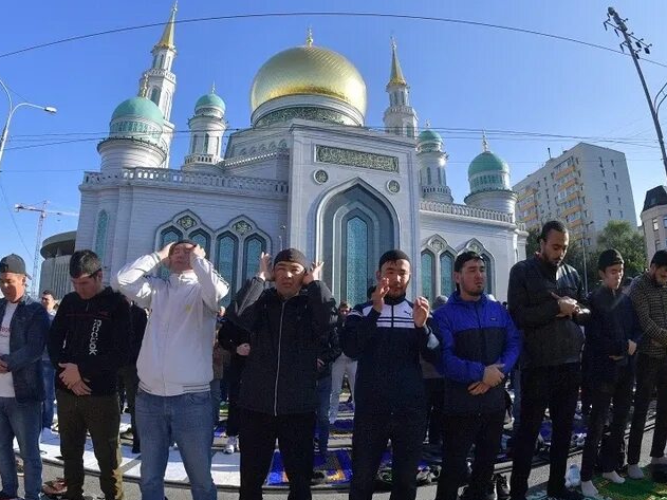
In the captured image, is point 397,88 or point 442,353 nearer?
point 442,353

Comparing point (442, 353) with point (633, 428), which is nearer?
point (442, 353)

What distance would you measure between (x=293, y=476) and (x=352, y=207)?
19239 mm

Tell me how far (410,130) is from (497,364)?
92.5 feet

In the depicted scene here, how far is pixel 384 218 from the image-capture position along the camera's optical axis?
2203cm

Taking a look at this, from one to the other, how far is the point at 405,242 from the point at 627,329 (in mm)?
18008

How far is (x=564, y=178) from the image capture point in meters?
54.6

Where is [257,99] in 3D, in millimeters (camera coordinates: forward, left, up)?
(27395, 4411, 8620)

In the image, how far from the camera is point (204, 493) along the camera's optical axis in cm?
268

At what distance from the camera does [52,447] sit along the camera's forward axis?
4.52 metres

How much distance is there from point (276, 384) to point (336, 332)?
55cm

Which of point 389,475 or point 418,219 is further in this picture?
point 418,219

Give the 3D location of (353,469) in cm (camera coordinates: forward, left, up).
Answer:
(266, -10, -117)

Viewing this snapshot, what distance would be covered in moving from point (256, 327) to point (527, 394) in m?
1.80

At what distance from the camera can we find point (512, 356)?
2986 mm

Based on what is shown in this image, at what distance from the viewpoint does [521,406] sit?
10.4 ft

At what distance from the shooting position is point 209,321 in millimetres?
2922

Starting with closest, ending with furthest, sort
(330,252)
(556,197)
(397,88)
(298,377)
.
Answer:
(298,377) < (330,252) < (397,88) < (556,197)

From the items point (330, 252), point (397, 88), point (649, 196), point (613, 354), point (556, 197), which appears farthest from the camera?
point (556, 197)

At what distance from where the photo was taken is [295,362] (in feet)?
8.84

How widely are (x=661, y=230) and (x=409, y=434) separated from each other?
43247mm

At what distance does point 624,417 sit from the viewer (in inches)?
149

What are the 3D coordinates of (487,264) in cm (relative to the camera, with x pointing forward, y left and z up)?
(2398, -723, -68)
